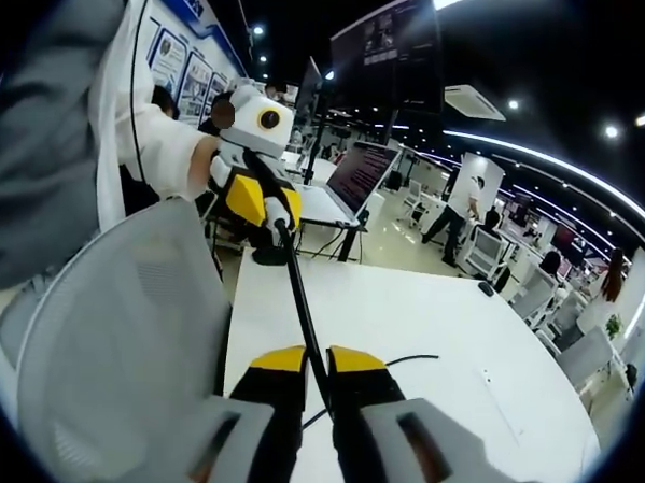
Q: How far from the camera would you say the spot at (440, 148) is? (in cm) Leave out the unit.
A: 494.1
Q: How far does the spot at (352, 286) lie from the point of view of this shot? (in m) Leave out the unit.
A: 0.630
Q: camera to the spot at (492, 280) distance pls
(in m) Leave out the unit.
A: 2.347
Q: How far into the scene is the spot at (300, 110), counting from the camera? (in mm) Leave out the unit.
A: 1289
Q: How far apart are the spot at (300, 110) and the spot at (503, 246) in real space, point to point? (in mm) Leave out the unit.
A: 2554
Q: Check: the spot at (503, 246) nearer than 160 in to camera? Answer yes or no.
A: Yes.
